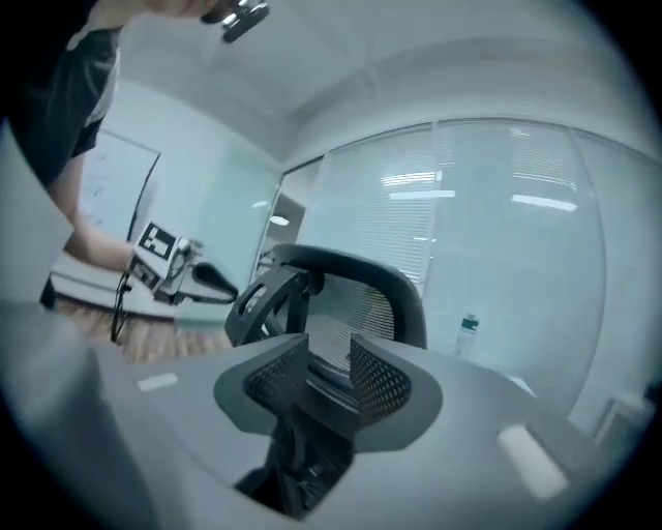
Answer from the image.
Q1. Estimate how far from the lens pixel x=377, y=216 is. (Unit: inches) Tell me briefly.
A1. Seen from the camera, pixel x=377, y=216 lies at a depth of 40.1 in.

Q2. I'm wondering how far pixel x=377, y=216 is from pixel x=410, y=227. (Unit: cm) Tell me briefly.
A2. The Euclidean distance from pixel x=410, y=227 to pixel x=377, y=216 measures 24.7 cm.

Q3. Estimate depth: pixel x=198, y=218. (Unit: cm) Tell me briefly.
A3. Pixel x=198, y=218 is at a depth of 149.7 cm.

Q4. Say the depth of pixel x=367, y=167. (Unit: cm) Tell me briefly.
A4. Measured from the camera, pixel x=367, y=167 is 115.5 cm away.

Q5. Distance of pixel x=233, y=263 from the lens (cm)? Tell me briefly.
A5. Pixel x=233, y=263 sits 186.7 cm from the camera.

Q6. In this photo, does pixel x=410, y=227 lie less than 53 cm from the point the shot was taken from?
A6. no

